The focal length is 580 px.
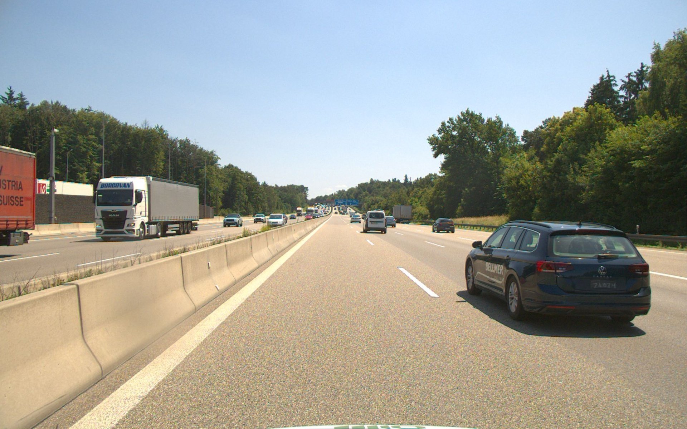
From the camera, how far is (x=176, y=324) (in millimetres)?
7590

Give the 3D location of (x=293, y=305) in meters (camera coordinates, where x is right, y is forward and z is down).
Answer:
(-0.92, 9.46, 1.48)

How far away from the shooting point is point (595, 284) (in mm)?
6520

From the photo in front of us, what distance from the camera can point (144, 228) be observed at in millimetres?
37105

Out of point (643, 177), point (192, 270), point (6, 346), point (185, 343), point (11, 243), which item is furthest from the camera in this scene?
point (643, 177)

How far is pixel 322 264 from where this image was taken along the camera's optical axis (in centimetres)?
1702

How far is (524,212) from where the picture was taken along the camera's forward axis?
246ft

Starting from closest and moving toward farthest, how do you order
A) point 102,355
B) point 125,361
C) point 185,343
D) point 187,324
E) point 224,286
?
point 102,355 < point 125,361 < point 185,343 < point 187,324 < point 224,286

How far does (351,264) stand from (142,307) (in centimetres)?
1075

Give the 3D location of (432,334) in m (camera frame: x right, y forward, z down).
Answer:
(1.06, 7.40, 1.51)

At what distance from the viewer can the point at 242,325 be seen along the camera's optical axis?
7784 millimetres

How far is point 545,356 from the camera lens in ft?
20.4

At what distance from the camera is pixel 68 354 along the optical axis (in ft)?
15.8

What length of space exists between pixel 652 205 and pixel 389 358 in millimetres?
46076

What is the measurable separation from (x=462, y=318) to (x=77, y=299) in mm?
5275

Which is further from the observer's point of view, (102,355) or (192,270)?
(192,270)

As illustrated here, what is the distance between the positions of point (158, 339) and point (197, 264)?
9.59 ft

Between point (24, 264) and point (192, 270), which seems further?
point (24, 264)

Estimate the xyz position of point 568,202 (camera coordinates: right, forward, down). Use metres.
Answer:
(23.78, 62.71, -0.90)

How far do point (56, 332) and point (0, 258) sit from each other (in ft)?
66.7

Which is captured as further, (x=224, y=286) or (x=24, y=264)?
(x=24, y=264)

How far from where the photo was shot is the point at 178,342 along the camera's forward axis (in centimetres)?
666

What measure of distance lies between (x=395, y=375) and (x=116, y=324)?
2855 millimetres
